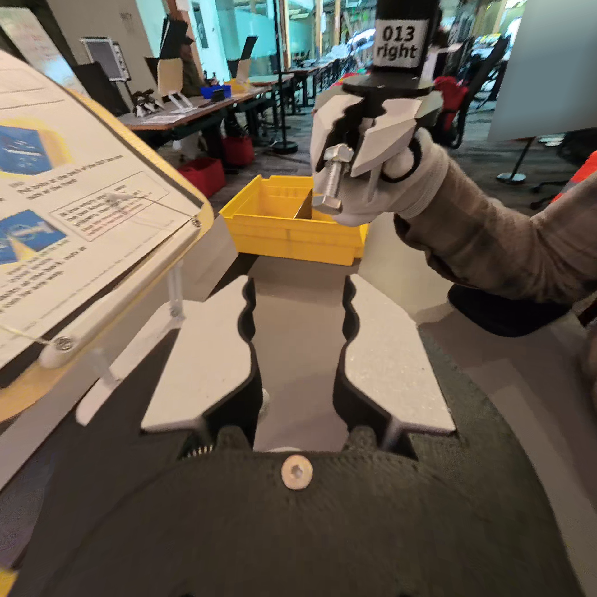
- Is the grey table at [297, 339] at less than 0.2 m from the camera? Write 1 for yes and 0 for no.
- 0
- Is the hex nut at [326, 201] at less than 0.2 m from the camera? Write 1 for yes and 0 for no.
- 1
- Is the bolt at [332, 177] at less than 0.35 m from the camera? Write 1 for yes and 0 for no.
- 1
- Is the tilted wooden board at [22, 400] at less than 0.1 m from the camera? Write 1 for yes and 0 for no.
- 0
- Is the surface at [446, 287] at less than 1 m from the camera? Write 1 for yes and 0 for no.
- 1
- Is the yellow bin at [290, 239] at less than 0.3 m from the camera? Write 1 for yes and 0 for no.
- 0
